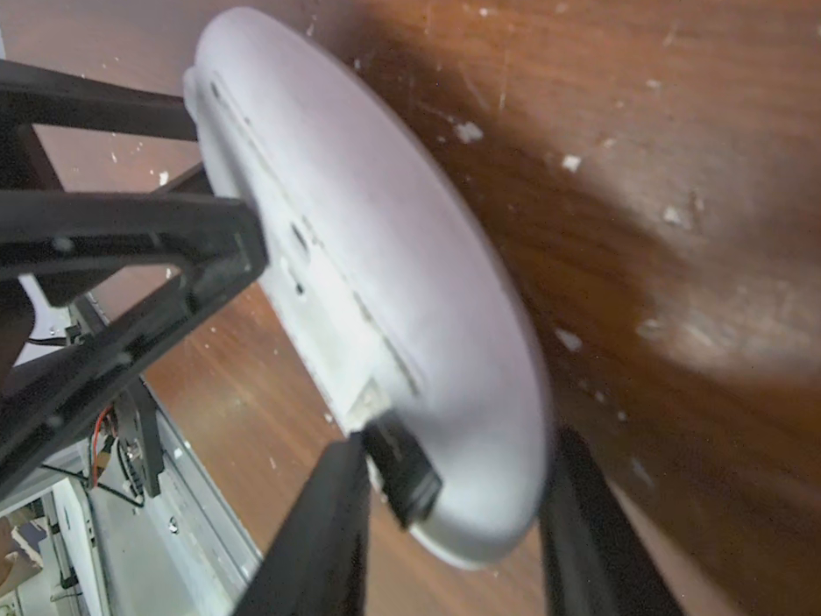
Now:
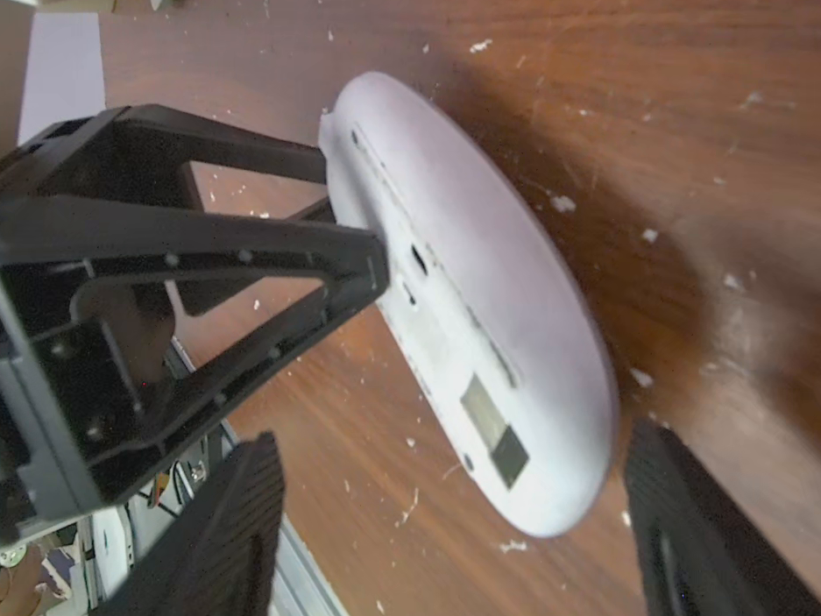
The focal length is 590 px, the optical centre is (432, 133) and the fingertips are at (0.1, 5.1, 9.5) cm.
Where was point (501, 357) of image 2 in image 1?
[399, 357]
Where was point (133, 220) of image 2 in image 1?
out of view
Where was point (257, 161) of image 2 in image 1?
[112, 119]
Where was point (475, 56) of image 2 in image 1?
out of view
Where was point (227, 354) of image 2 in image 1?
[62, 365]
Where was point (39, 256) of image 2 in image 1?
out of view
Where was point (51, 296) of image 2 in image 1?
out of view
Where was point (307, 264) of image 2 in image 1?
[155, 247]
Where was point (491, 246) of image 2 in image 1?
[380, 213]
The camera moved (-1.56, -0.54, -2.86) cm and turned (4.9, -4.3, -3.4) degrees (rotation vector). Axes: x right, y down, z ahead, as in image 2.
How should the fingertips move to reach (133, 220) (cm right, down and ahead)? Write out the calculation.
Match in image 1: out of view, so can't triangulate
Depth by eye ≈ 13.2 cm
Right of the camera = (x − centre x) × depth / focal length = (133 − 432) × 13.2 / 590 = -6.7 cm
Down from the camera = (y − centre y) × depth / focal length = (220 − 133) × 13.2 / 590 = 1.9 cm
Offset = (right, down, depth) − fingertips = (-6.7, 1.9, 13.2) − (0.1, 5.1, 9.5) = (-6.8, -3.2, 3.7) cm
Between the fingers? no
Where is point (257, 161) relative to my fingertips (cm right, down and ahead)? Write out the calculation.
Match in image 1: (112, 119)
Lens distortion: small
Corrected for the turn = (112, 119) rotated by (-4.9, 4.3, 3.4) degrees = (167, 152)
Shift in x = 167 − 257 = -90 px
Pixels from centre = 167 − 432 = -265 px
Depth = (focal length × move right − pixels from centre × move ahead) / shift = (590 × (-1.56) − (-265) × (-2.86)) / (-90) = (-920.4 − 757.9) / (-90) = -1678.3 / (-90) = 18.6 cm
Right of the camera = (x − centre x) × depth / focal length = (257 − 432) × 18.6 / 590 = -5.5 cm
Down from the camera = (y − centre y) × depth / focal length = (161 − 133) × 18.6 / 590 = 0.9 cm
Offset = (right, down, depth) − fingertips = (-5.5, 0.9, 18.6) − (0.1, 5.1, 9.5) = (-5.6, -4.2, 9.1) cm
Between the fingers? no
